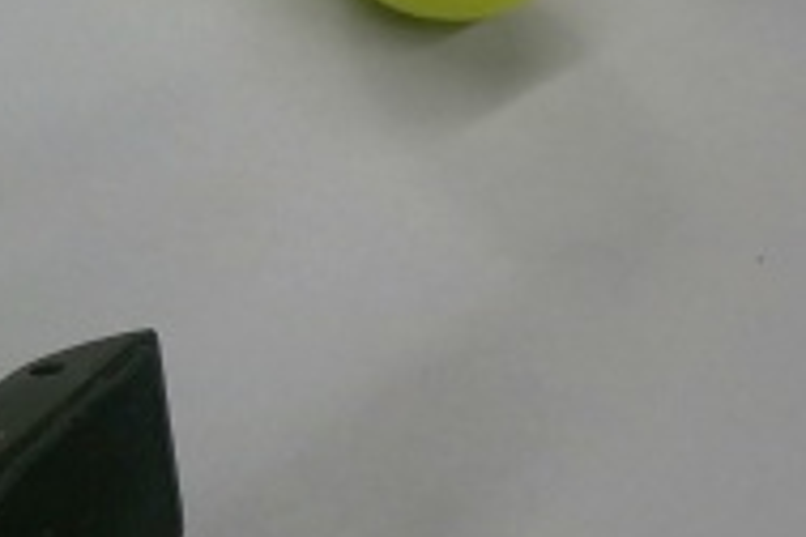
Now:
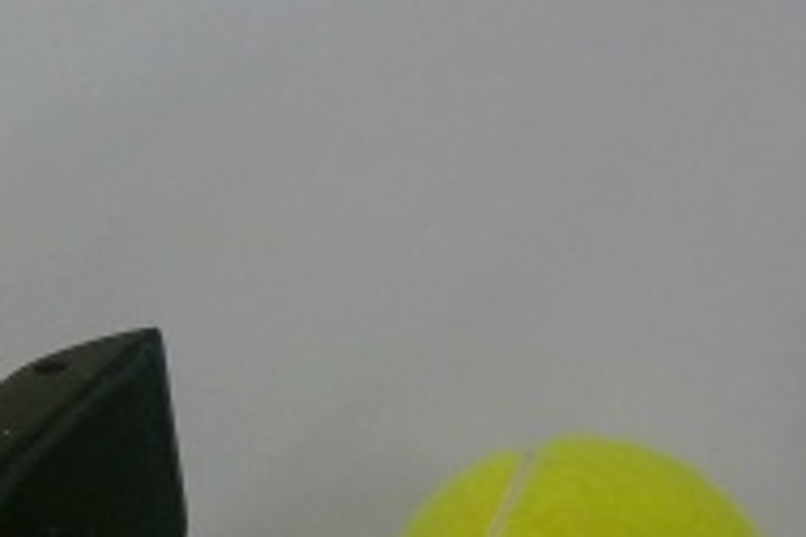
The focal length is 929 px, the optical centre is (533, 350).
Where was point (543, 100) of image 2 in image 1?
out of view
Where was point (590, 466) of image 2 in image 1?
out of view
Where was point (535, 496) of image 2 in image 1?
out of view
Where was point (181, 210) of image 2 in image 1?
out of view
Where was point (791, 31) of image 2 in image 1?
out of view
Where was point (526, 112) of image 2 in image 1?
out of view
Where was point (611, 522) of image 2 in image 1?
out of view
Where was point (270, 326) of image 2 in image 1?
out of view
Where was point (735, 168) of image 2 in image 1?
out of view
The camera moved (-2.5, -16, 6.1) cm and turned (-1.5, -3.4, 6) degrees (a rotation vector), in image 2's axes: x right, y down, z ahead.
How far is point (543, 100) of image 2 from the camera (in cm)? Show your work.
Same point in image 1: out of view, so can't triangulate
Depth by eye ≈ 25.0 cm
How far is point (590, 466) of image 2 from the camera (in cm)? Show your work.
Same point in image 1: out of view, so can't triangulate
Depth by eye ≈ 13.6 cm
